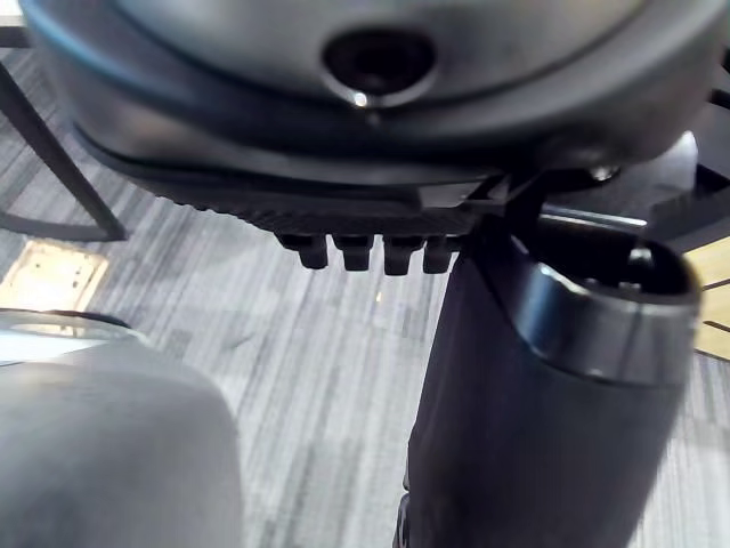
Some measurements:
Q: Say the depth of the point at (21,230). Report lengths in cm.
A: Roughly 58.7 centimetres.
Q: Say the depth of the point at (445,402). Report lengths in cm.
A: Roughly 6.3 centimetres.
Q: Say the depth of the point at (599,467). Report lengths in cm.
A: Roughly 4.6 centimetres.
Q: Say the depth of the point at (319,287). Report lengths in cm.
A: Roughly 67.0 centimetres.
